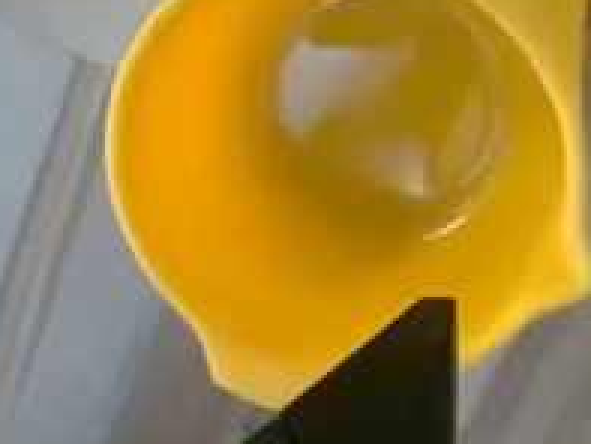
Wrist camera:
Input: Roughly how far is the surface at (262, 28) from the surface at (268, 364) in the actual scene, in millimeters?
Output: 55mm
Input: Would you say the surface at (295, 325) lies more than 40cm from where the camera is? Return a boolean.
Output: False
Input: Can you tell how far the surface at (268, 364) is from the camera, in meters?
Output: It's roughly 0.161m from the lens.
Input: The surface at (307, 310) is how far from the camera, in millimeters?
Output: I'd estimate 168mm.
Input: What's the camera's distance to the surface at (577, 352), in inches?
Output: The depth is 7.6in.
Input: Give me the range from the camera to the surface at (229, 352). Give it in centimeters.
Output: It's about 16.1cm away.
